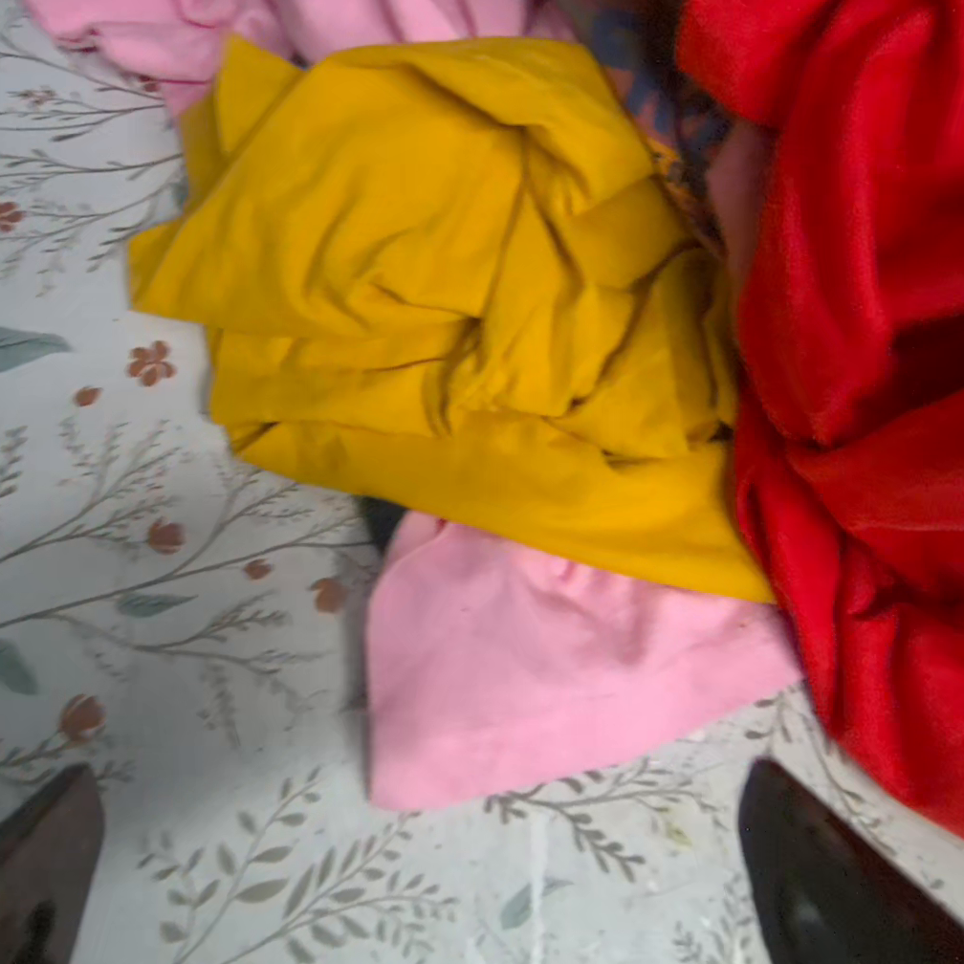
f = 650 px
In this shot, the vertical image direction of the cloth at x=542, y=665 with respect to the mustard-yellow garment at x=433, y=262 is down.
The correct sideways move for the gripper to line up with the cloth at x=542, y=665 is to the right.
